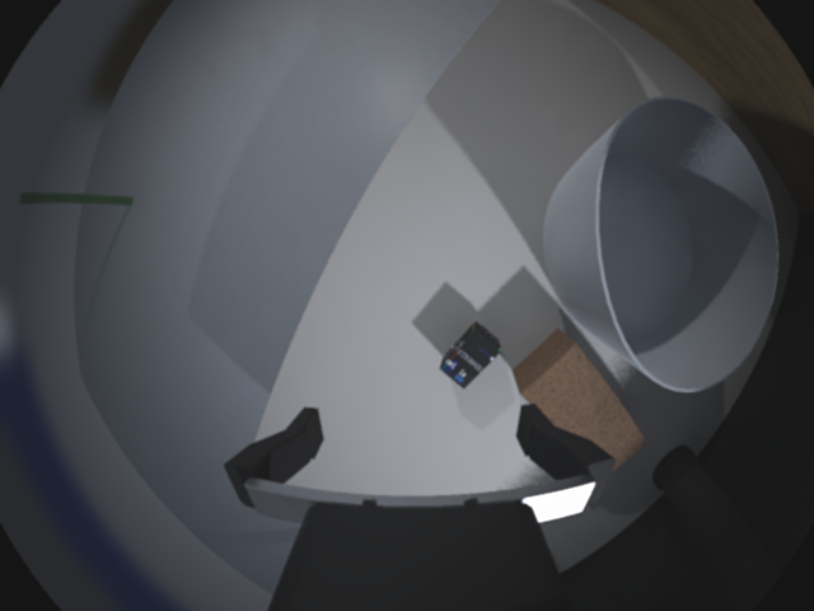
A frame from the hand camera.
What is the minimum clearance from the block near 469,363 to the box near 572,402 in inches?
1.6
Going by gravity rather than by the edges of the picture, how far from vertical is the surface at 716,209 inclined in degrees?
1
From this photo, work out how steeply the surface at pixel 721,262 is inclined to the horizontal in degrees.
89
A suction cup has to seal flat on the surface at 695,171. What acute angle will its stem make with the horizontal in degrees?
1
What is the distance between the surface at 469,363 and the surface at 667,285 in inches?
11.3
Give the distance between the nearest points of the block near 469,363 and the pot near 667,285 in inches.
3.4
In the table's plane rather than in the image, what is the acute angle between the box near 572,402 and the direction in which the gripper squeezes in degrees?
45
